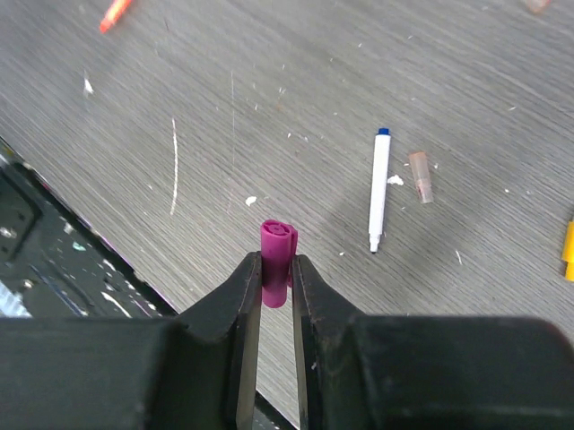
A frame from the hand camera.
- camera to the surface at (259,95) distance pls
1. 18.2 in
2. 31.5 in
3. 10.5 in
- 3.
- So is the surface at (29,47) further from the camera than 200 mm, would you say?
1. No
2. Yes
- 2.
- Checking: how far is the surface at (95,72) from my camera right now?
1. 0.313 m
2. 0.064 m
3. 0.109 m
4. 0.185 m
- 1.
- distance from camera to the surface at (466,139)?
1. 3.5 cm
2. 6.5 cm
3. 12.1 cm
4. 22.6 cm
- 4.
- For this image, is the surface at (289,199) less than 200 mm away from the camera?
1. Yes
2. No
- 2.
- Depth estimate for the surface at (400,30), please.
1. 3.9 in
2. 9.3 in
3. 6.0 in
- 2.
